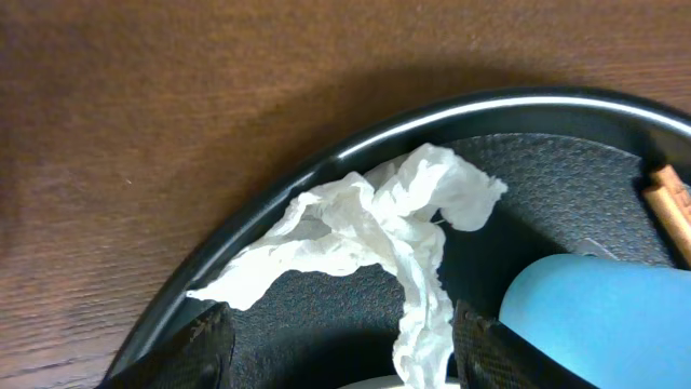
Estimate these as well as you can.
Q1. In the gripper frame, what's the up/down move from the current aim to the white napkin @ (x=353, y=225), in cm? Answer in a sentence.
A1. To line the gripper up with the white napkin in its own frame, it must move 1.4 cm up.

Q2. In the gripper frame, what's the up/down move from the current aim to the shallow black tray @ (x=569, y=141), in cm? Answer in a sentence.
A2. To line the gripper up with the shallow black tray in its own frame, it must move 2.7 cm up.

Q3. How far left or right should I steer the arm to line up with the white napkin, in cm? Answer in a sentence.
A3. The side offset from the fingertips to the white napkin works out to 0.3 cm right.

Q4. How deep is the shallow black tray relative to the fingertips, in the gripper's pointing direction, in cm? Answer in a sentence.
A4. Along the gripper's pointing direction, the shallow black tray lies ahead of the fingertips by 7.6 cm.

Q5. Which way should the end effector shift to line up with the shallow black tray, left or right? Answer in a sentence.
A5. For alignment with the shallow black tray, the direction of travel is right.

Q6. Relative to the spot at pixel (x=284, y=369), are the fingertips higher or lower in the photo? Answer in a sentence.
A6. The fingertips are higher in the photo.

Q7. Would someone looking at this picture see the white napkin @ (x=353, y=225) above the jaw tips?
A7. Yes.

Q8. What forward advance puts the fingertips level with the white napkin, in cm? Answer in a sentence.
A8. Along where the gripper points, the separation between its tips and the white napkin is 2.6 cm.

